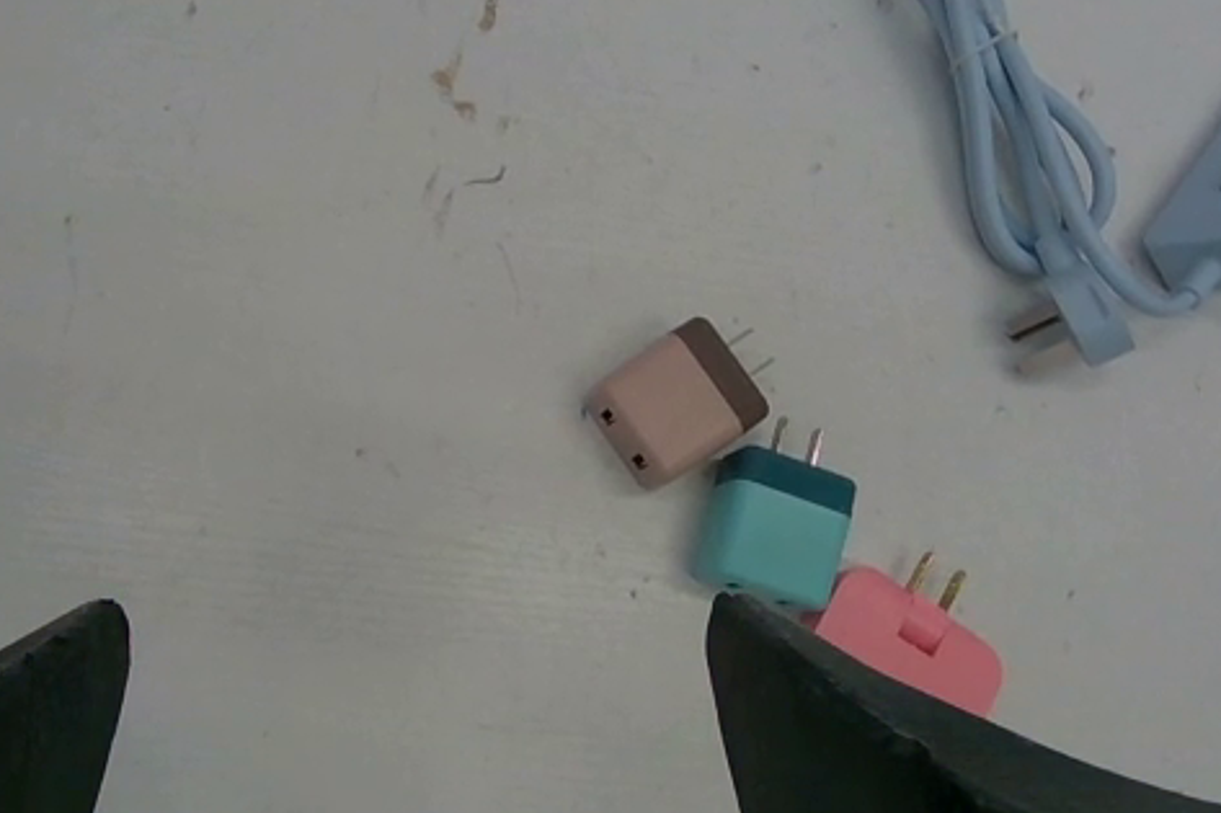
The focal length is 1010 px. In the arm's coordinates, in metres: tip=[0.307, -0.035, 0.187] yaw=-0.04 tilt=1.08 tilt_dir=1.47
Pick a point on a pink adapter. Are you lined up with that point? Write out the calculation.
Pink adapter: at (886, 625)
Spot straight below the gripper: (373, 650)
Offset right in the image ≈ 0.165 m
Offset up in the image ≈ 0.008 m
Image right, in the arm's axes = (cos(yaw), sin(yaw)) = (cos(-0.04), sin(-0.04)) = (0.999, -0.040)
Image up, in the arm's axes = (-sin(yaw), cos(yaw)) = (0.040, 0.999)
Move = offset right × image right + offset up × image up = 0.165 × (0.999, -0.040) + 0.008 × (0.040, 0.999) = (0.165, 0.001) m
Target = tip + move = (0.307, -0.035) + (0.165, 0.001) = (0.472, -0.034) m
Length of the move = √(0.165² + 0.001²) = 0.165 m
Lined up (within 0.02 m)? 0.165 ≥ 0.02, so no
